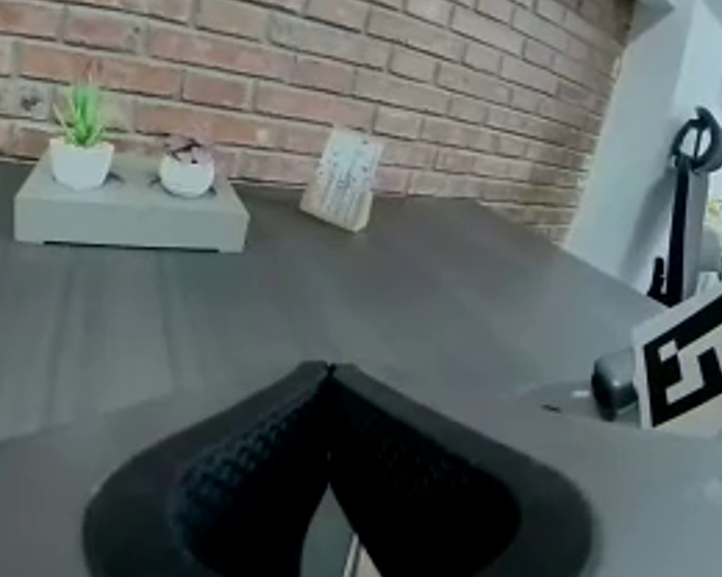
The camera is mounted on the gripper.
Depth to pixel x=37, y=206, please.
0.334 metres.
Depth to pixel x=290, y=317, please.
0.390 metres.
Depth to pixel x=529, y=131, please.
0.969 metres.
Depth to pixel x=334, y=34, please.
0.611 metres.
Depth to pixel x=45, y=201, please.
0.336 metres.
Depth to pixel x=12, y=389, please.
0.221 metres.
